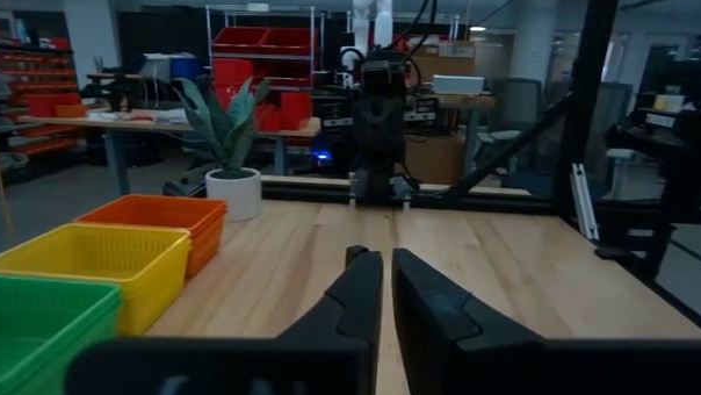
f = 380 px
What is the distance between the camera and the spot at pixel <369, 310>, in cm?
6.8 cm
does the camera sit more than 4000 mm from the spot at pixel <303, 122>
no
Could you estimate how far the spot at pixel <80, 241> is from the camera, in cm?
43.4 cm
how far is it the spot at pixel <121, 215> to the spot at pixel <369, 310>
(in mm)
553 mm
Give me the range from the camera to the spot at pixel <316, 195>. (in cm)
78.3 cm
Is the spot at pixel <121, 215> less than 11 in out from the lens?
no
